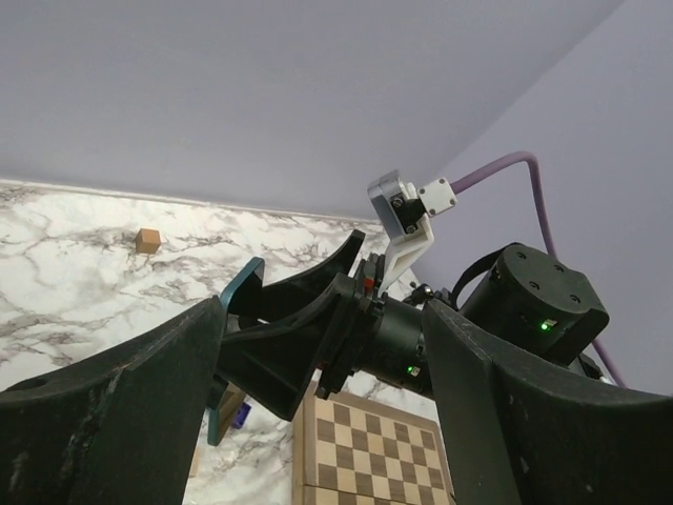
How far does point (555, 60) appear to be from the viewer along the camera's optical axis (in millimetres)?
881

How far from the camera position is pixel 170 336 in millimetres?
106

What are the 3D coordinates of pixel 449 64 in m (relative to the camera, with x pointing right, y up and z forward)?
(0.197, 0.345, 0.732)

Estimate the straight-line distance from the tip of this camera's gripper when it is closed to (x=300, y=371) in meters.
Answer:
0.119

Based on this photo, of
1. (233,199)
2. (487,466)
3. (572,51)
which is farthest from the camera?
(572,51)

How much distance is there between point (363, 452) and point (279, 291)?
1.184 feet

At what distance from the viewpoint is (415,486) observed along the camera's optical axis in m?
0.607

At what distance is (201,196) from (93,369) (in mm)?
672

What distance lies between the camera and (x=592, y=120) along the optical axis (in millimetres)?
844

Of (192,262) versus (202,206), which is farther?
(202,206)

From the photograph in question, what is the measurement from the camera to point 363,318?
248 mm

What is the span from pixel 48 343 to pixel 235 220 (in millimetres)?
371

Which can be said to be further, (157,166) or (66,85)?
(157,166)

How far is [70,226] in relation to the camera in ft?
1.736

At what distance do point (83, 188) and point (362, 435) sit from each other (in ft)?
1.747

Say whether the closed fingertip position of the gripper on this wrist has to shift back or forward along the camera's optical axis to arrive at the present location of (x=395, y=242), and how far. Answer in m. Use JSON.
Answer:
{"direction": "forward", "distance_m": 0.109}

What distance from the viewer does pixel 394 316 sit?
271 mm

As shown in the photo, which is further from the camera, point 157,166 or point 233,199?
point 233,199

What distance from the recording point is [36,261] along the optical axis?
474 millimetres

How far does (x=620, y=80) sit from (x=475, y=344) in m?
0.963

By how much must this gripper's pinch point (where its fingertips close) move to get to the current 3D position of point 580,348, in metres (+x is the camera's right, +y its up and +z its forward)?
(0.154, -0.037, 0.099)

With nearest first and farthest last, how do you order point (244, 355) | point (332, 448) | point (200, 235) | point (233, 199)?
point (244, 355)
point (332, 448)
point (200, 235)
point (233, 199)

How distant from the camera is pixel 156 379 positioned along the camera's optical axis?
0.097 metres

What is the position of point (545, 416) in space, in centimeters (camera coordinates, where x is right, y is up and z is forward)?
(3.2, -2.5, 6.3)

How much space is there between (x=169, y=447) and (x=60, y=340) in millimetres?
425

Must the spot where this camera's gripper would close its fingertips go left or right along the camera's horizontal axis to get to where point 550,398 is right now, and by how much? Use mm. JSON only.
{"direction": "right", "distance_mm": 39}

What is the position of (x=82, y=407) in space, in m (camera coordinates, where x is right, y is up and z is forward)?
(-0.044, -0.026, 0.069)
